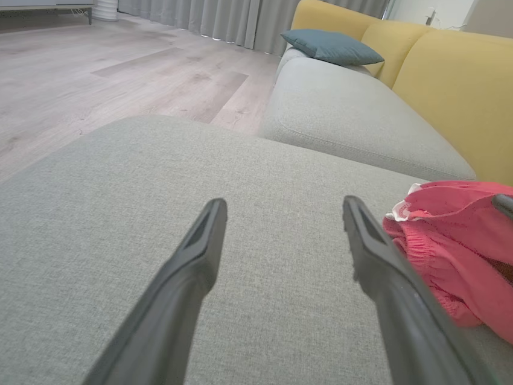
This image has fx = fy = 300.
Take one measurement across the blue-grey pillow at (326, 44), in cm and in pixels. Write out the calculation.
True size ≈ 65.0 cm
Edges: (282, 33), (383, 60)
Size in the image = sqrt((383 - 282)^2 + (60 - 33)^2) = 105 px
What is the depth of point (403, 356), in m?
0.061
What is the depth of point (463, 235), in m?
0.237
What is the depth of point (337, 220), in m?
0.330
